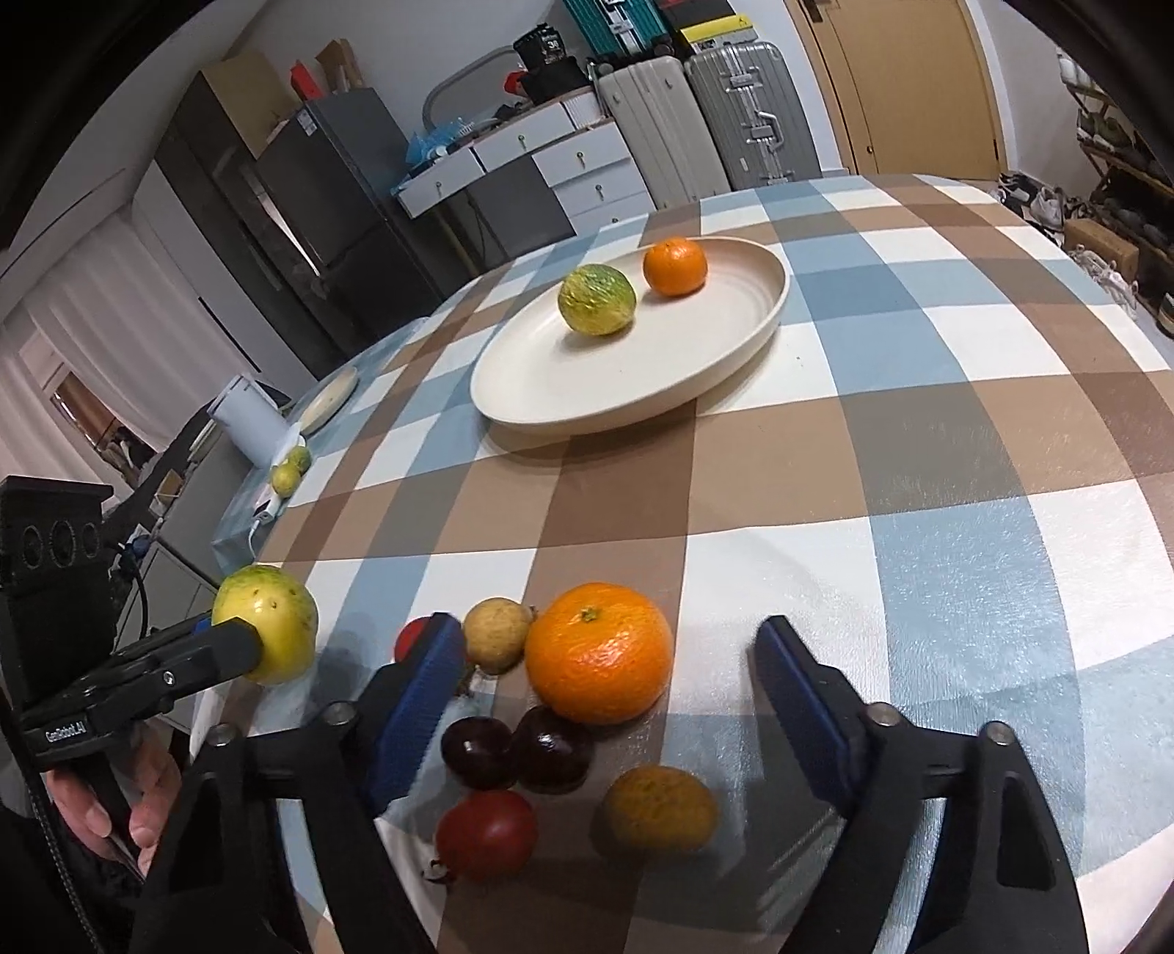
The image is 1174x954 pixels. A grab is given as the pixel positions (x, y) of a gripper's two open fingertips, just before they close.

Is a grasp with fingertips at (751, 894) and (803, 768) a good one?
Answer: No

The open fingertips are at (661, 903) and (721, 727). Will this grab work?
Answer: Yes

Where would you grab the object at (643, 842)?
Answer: [[605, 856], [732, 754]]

